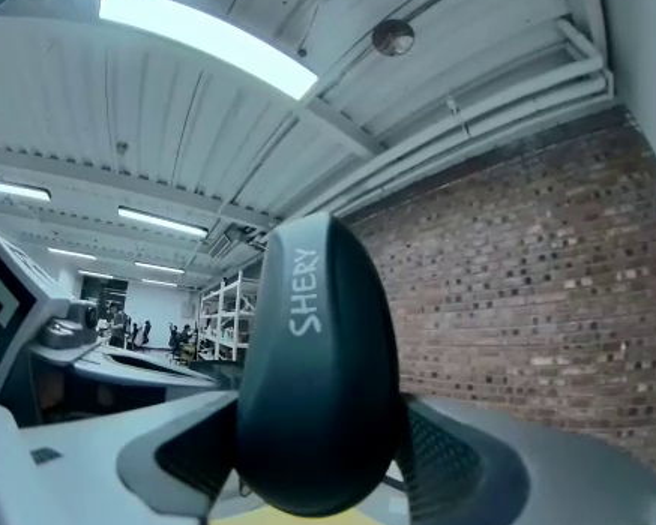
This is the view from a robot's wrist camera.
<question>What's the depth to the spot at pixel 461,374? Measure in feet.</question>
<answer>4.2</answer>
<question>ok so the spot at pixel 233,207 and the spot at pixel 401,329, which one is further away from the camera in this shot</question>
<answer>spot at pixel 233,207</answer>
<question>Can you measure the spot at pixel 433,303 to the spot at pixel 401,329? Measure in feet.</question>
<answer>1.1</answer>
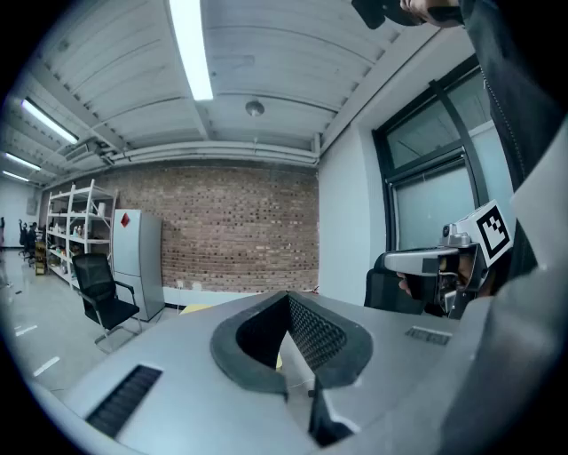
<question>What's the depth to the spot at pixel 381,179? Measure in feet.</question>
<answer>4.3</answer>
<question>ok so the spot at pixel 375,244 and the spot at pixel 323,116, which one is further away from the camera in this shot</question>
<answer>spot at pixel 323,116</answer>
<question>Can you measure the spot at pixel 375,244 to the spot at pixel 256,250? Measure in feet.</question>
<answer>5.3</answer>
